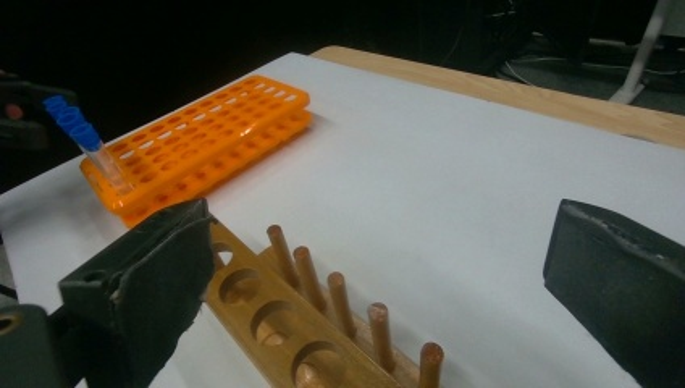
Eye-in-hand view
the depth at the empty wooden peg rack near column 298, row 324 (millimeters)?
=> 160
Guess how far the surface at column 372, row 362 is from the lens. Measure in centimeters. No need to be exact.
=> 14
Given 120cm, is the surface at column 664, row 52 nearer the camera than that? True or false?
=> false
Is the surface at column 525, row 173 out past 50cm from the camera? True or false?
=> false
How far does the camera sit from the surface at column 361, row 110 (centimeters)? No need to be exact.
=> 47
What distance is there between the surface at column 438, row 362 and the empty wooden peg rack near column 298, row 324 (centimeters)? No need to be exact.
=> 6
